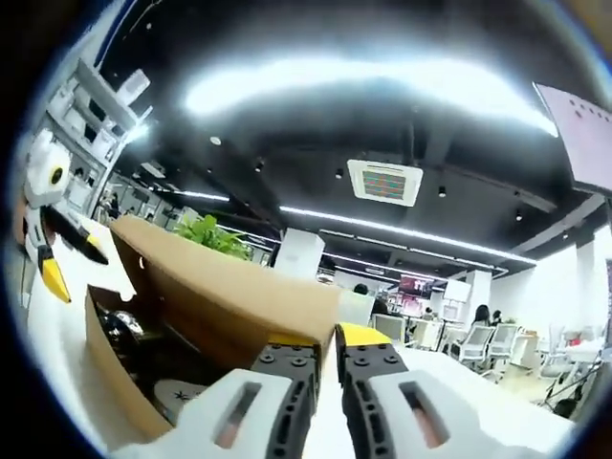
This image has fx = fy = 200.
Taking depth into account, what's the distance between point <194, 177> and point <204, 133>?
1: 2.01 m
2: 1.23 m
1
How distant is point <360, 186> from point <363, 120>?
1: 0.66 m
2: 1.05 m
2
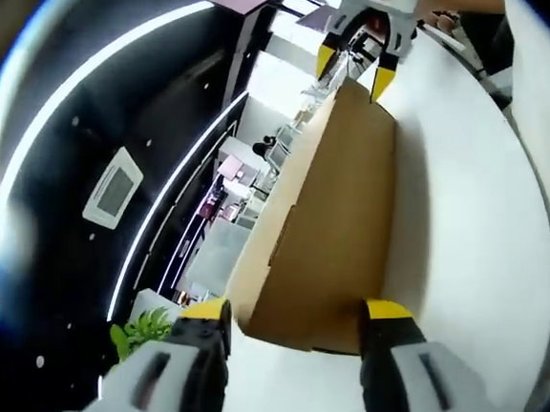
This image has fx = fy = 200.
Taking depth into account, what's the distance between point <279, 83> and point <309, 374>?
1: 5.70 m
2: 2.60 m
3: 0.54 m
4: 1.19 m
1
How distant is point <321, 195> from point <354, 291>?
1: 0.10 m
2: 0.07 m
2
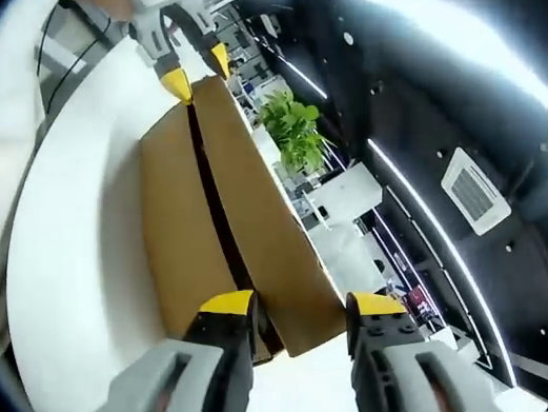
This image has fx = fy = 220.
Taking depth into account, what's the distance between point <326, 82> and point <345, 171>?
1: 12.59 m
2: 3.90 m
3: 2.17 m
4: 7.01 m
3
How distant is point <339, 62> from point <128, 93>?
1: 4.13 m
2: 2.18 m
1
